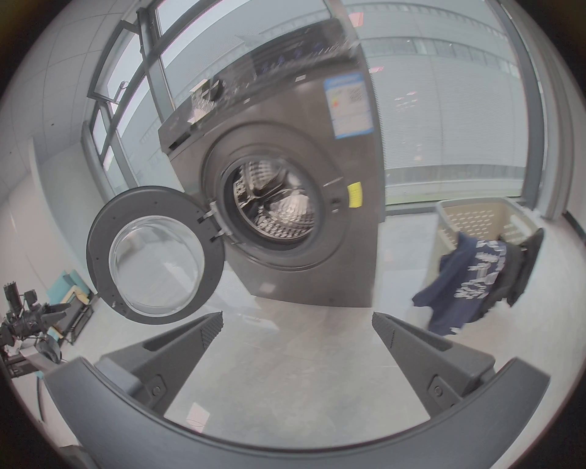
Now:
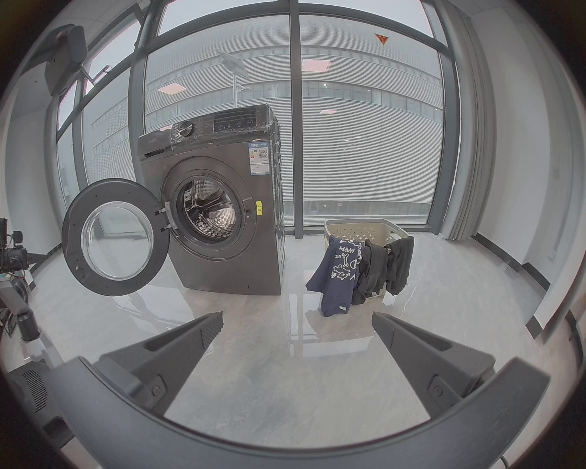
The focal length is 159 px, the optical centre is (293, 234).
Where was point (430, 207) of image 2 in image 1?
[522, 173]
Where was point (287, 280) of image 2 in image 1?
[377, 285]
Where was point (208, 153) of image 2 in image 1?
[255, 116]
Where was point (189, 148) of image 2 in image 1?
[224, 116]
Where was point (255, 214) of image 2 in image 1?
[347, 205]
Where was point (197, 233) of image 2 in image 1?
[261, 237]
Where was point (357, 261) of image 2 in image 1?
[497, 274]
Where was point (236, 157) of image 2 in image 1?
[304, 111]
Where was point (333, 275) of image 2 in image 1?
[460, 294]
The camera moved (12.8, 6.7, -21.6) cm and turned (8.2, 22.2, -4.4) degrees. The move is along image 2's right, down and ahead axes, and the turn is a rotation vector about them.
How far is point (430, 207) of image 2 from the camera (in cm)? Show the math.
Same point in image 1: (522, 173)
Lens distortion: too large to triangulate
Estimated depth ~ 138.8 cm
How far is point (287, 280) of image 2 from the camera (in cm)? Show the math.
Same point in image 1: (377, 285)
Lens distortion: too large to triangulate
Estimated depth ~ 90.7 cm
